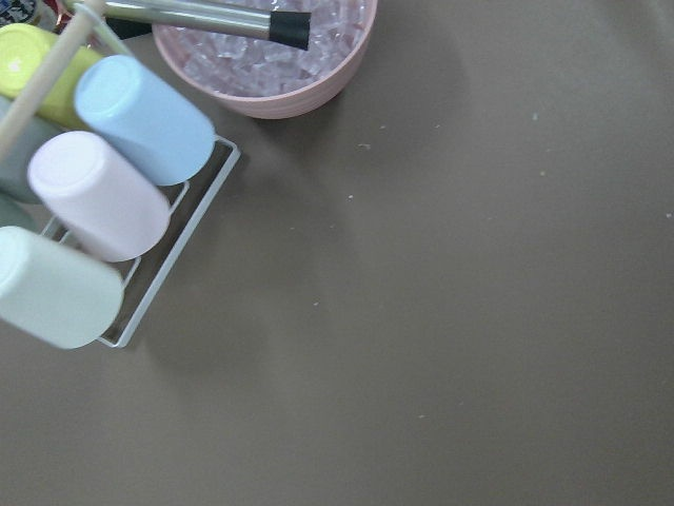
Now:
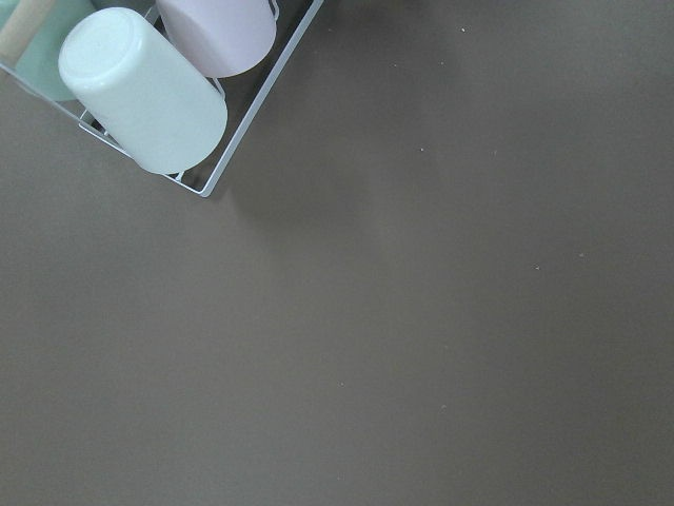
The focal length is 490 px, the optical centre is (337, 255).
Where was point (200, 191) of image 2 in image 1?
[116, 344]
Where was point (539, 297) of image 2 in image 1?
[418, 445]
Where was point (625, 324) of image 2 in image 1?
[497, 472]
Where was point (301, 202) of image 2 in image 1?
[206, 353]
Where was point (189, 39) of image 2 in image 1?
[84, 237]
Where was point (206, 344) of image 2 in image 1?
[114, 489]
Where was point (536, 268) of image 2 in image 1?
[415, 416]
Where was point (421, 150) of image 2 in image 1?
[313, 304]
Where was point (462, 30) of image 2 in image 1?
[350, 196]
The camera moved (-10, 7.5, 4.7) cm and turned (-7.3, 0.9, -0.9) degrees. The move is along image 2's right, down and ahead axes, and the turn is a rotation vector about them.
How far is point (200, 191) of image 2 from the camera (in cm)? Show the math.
In image 1: (116, 344)
Lens distortion: small
Corrected for the turn = (116, 344) rotated by (7.3, -0.9, 0.9) degrees = (109, 278)
Shift in x = 109 - 200 = -91 px
Pixels from centre = 109 - 337 = -228 px
Depth = (focal length · move right - pixels from centre · move ahead) / shift = (490 · (-10) - (-228) · 4.7) / (-91) = (-4900 - (-1071.6)) / (-91) = -3828.4 / (-91) = 42.1 cm
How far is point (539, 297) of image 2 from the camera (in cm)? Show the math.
In image 1: (418, 445)
Lens distortion: small
Corrected for the turn = (418, 445) rotated by (7.3, -0.9, 0.9) degrees = (405, 377)
Shift in x = 405 - 539 = -134 px
Pixels from centre = 405 - 337 = 68 px
Depth = (focal length · move right - pixels from centre · move ahead) / shift = (490 · (-10) - 68 · 4.7) / (-134) = (-4900 - 319.6) / (-134) = -5219.6 / (-134) = 39.0 cm
